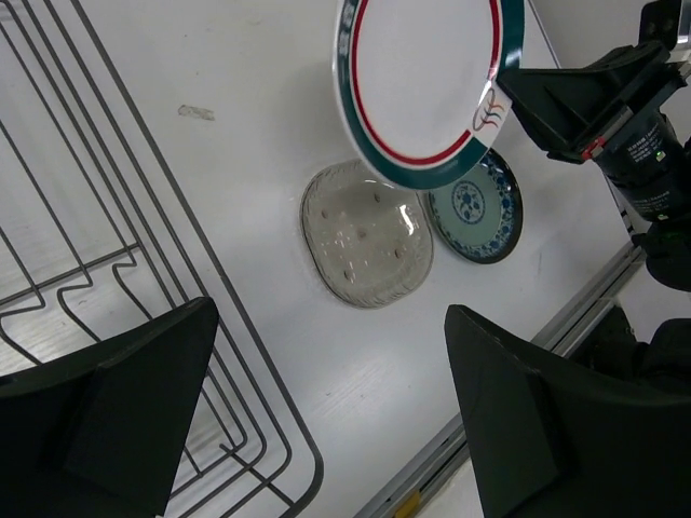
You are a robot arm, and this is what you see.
### Left or right: which way must the jaws travel to line up with the blue patterned plate near (478, 209)?
right

### if the hand moves 58 centimetres straight ahead, does it still fall short of the blue patterned plate near (478, 209)
(yes/no)
no

